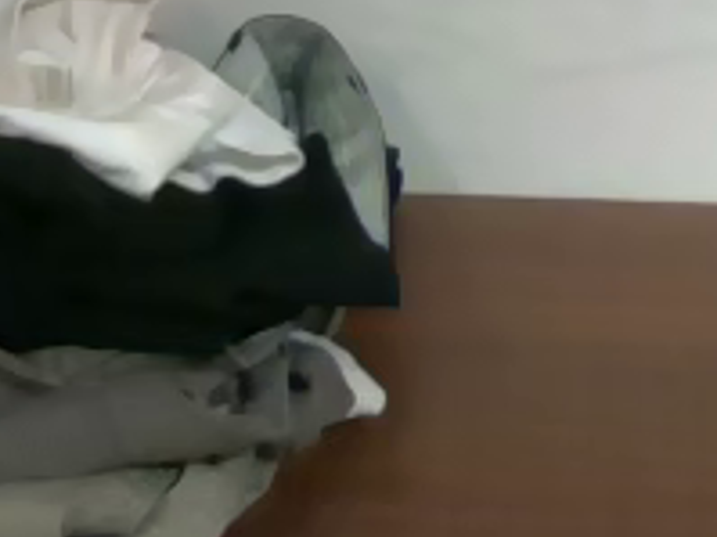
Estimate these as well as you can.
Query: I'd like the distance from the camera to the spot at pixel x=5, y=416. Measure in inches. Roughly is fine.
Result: 14 inches
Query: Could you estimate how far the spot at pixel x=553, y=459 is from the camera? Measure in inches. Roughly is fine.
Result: 16 inches
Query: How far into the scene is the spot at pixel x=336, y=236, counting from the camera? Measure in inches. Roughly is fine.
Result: 17 inches
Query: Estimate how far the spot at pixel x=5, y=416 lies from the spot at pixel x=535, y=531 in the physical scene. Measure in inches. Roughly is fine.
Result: 7 inches
